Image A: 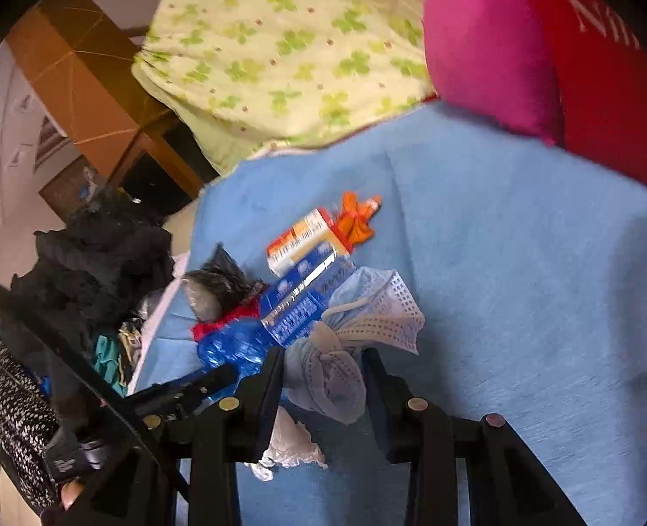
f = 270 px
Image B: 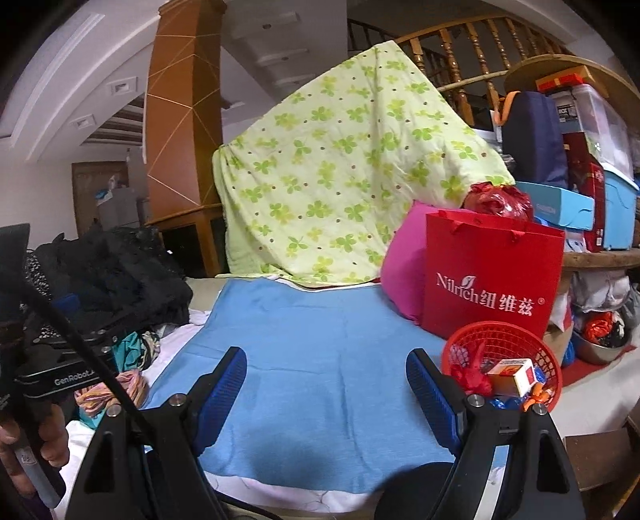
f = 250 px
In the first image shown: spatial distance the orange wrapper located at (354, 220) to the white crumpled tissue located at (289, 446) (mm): 228
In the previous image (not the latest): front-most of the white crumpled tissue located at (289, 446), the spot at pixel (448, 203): white crumpled tissue located at (289, 446)
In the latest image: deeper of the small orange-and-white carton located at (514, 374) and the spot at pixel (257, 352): spot at pixel (257, 352)
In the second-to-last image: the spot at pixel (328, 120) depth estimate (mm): 688
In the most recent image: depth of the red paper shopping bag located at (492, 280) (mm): 418
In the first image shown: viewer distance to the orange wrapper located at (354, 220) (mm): 289
